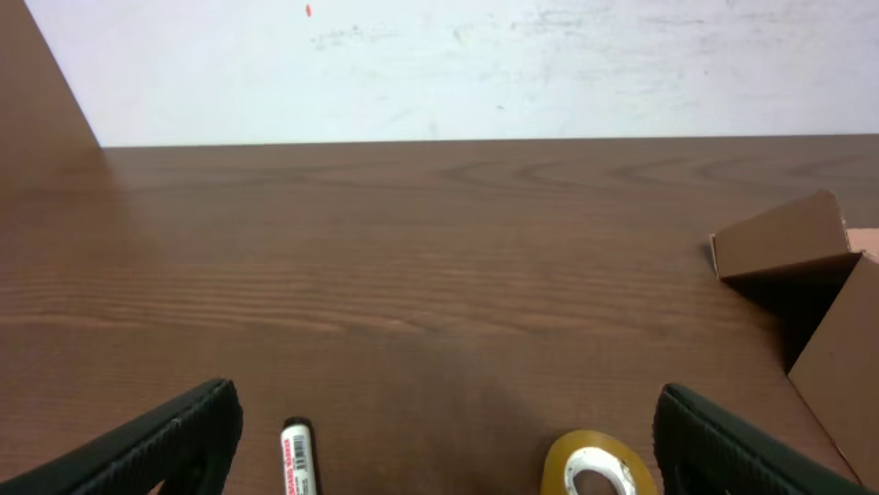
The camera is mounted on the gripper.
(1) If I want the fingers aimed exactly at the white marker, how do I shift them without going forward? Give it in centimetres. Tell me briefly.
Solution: Roughly 8.3 cm left and 13.5 cm down.
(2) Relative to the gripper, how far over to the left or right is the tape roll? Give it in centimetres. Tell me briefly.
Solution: It's 7.6 cm right.
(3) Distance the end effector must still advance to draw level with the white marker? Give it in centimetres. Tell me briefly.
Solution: Approx. 11.1 cm.
